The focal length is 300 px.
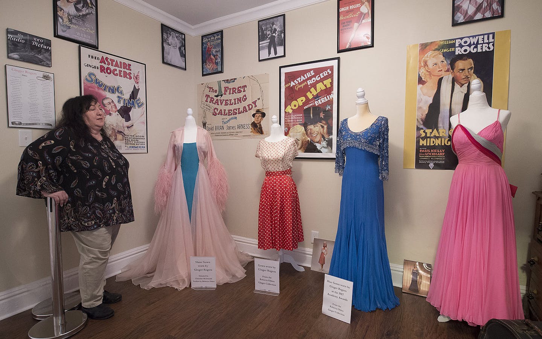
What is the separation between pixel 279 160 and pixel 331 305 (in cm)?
120

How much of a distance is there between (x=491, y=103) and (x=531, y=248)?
1.03 m

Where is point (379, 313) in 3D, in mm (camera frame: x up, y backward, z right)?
(-1006, -2074, 762)

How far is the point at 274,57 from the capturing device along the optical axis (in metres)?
3.00

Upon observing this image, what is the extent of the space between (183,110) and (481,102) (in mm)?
2841

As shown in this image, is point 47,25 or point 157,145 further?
point 157,145

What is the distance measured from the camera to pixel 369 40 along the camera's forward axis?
8.24ft

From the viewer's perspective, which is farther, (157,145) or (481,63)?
(157,145)

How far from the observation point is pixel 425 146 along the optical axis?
2.36 metres

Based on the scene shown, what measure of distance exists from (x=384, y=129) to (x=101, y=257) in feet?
7.07

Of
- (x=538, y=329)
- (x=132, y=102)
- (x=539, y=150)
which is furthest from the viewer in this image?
(x=132, y=102)

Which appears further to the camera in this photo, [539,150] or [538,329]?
[539,150]

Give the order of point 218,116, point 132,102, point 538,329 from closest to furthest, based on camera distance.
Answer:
point 538,329 < point 132,102 < point 218,116

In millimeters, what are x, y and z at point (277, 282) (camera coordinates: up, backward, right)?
(-896, -2346, 55)

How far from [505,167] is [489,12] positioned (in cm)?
112

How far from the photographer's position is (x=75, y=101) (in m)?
2.03

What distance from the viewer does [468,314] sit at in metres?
1.81

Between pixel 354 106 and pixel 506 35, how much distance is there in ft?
3.73

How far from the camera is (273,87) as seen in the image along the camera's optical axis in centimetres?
303

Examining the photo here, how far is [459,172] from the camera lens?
6.37ft

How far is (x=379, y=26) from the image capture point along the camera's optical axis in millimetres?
2477

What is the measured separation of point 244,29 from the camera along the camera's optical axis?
10.4 ft

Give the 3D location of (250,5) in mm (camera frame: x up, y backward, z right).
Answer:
(1643, -2969, -202)
